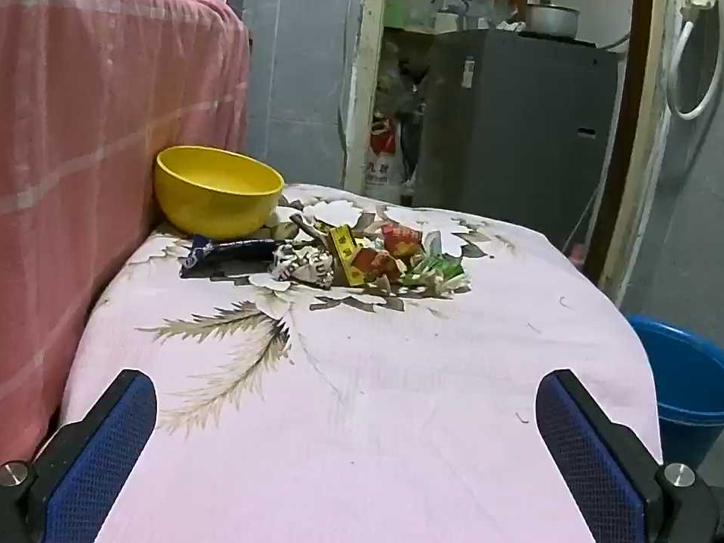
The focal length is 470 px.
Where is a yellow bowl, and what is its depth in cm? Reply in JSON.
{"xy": [214, 193], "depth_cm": 41.2}
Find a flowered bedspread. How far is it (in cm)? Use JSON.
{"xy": [344, 514], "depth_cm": 19.6}
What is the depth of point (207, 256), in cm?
37.6
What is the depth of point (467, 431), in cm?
25.1
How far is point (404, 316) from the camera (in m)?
0.353
